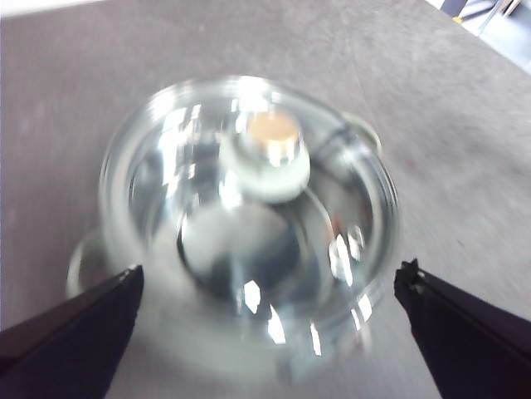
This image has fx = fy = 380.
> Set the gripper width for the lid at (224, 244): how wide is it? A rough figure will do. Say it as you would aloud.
Twenty-three centimetres.
